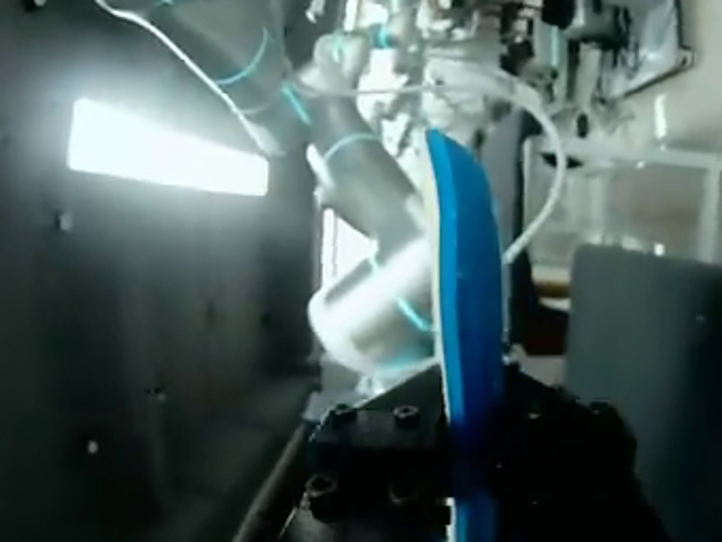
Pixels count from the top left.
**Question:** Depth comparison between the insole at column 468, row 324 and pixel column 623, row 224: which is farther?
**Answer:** pixel column 623, row 224

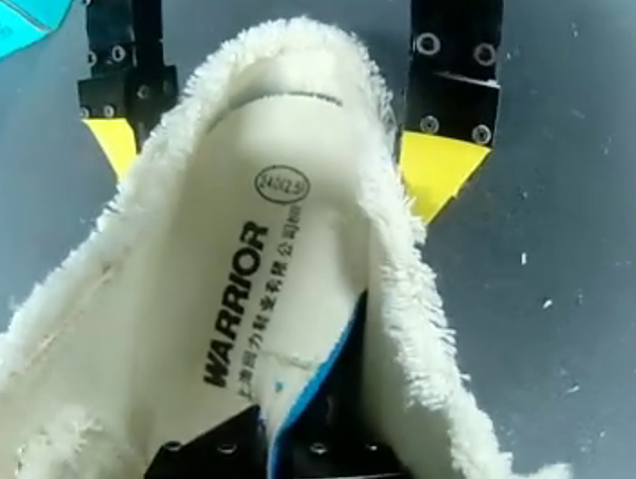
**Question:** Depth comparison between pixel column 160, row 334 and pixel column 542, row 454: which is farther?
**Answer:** pixel column 542, row 454

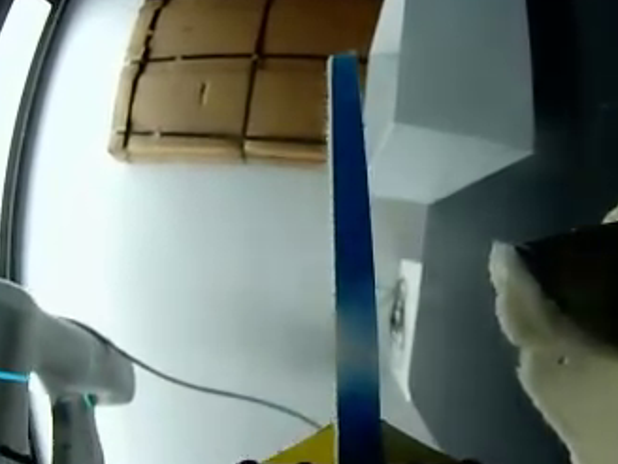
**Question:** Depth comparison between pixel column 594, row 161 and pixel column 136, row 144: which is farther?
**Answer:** pixel column 136, row 144

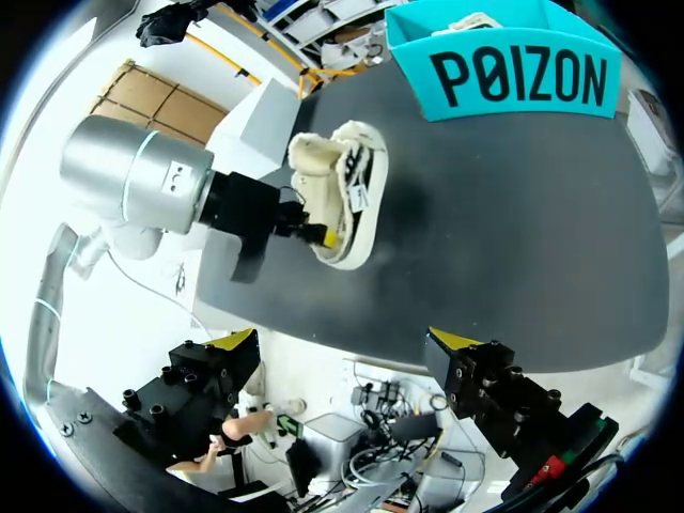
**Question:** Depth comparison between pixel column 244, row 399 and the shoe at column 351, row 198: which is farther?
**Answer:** pixel column 244, row 399

